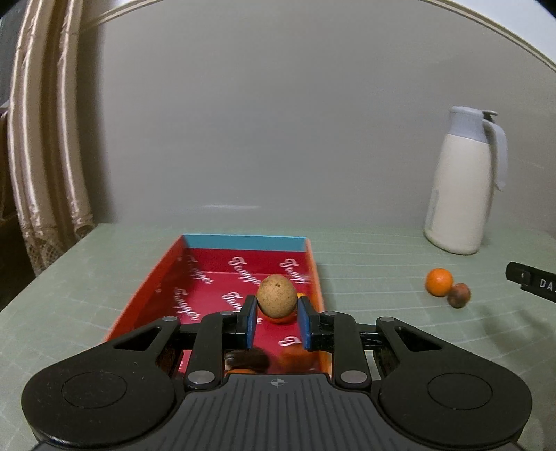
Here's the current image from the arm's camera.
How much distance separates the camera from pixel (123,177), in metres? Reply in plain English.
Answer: Pixel (123,177) sits 0.510 metres from the camera.
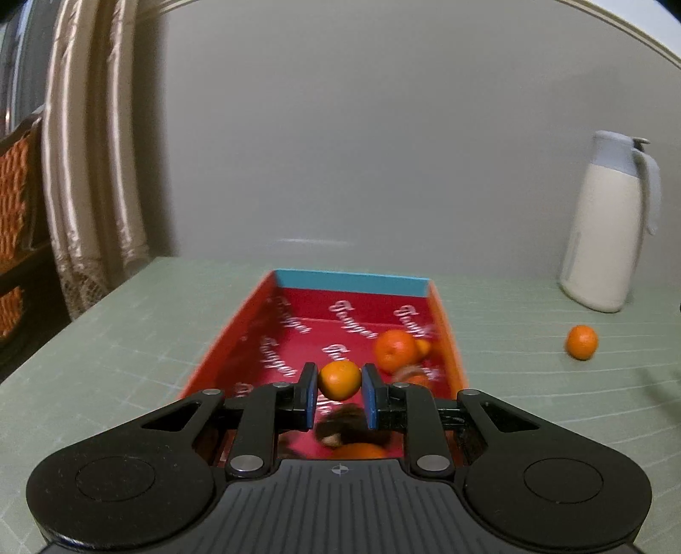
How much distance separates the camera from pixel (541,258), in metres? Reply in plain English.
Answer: Pixel (541,258) sits 0.469 metres from the camera.
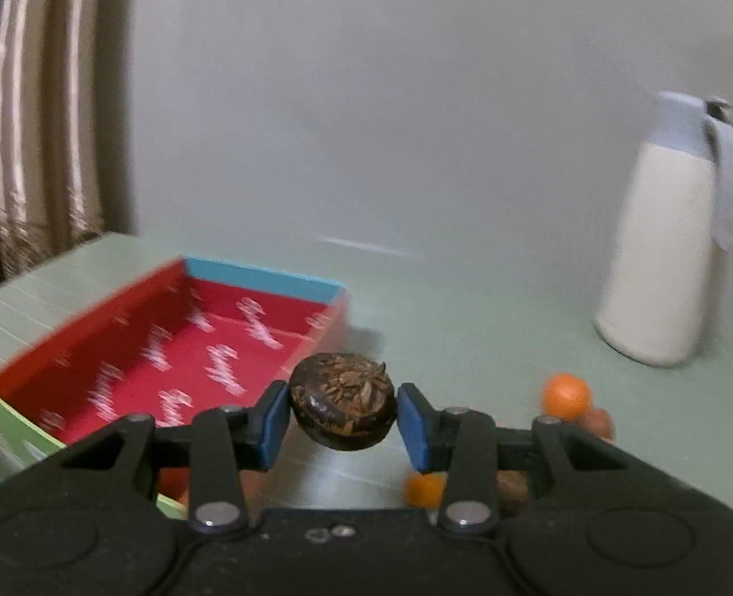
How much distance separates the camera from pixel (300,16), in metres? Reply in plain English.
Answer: Pixel (300,16) sits 0.445 metres from the camera.
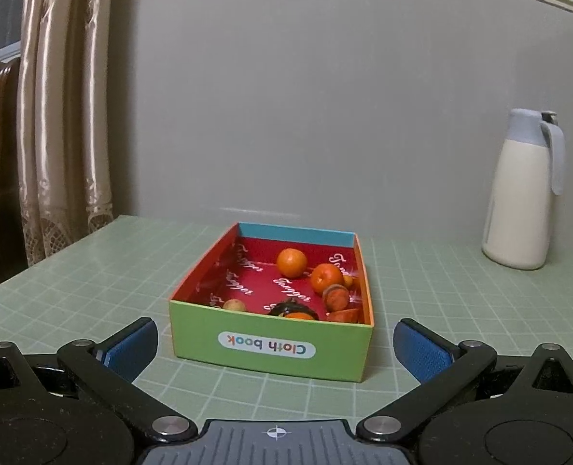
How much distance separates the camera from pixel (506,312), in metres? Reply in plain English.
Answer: Pixel (506,312) sits 0.384 metres from the camera.
